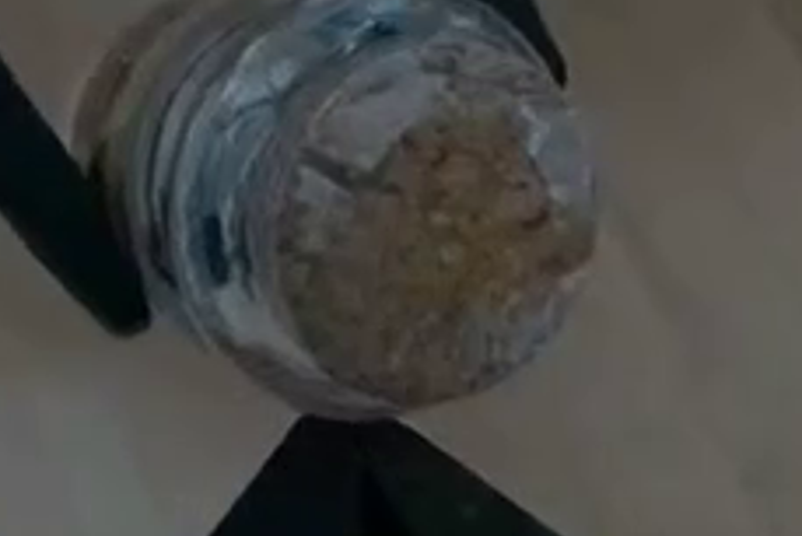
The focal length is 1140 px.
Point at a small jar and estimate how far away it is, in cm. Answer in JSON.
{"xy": [327, 124], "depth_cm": 9.7}
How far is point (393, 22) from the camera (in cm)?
10.1
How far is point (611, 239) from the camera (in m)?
0.188
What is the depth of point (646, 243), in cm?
18.8
